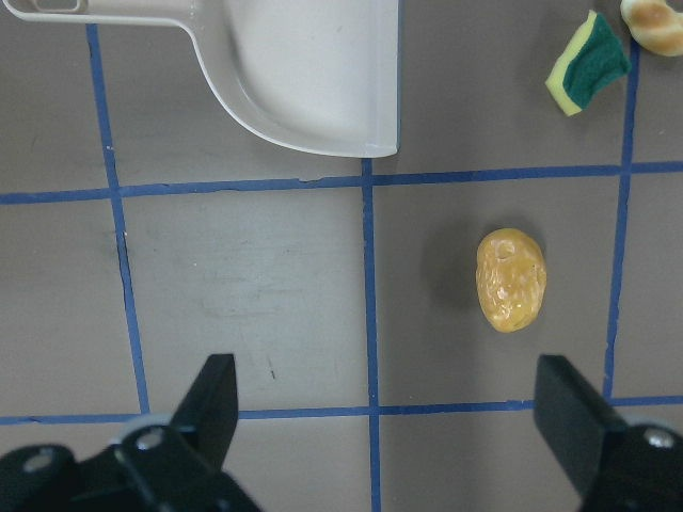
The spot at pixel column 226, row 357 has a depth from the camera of 13.8 centimetres.
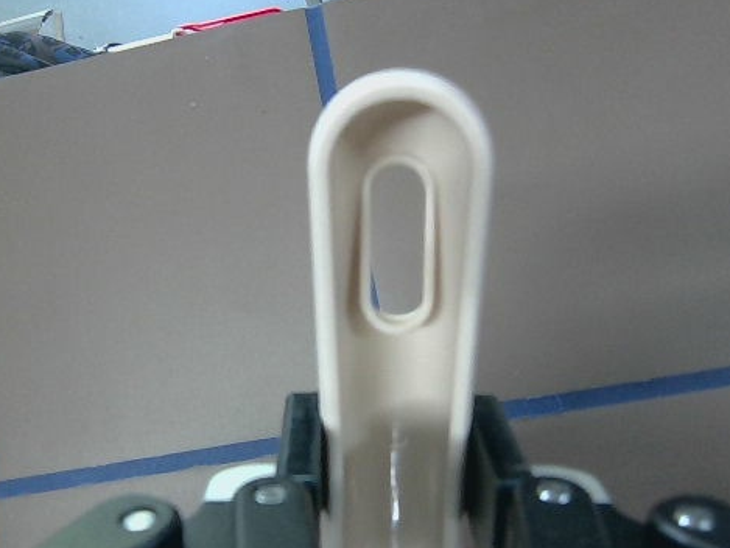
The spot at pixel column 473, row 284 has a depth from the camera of 13.3 centimetres.
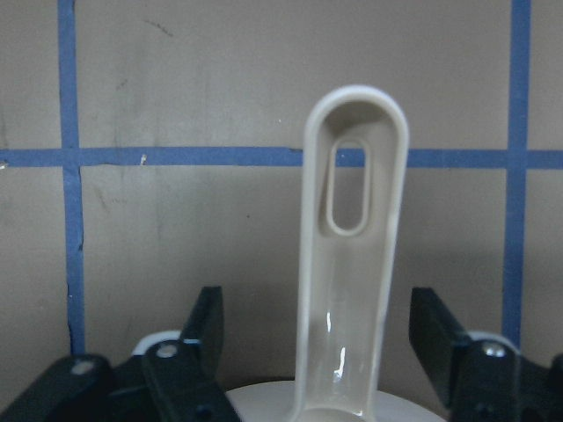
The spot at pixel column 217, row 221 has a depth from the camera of 21.8 centimetres.
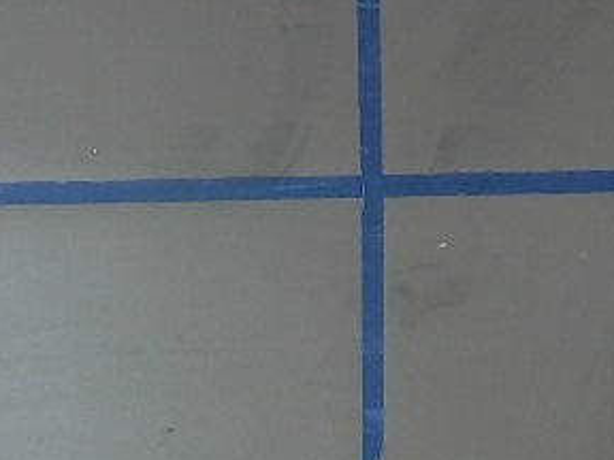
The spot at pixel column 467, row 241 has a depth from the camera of 43.9 centimetres.
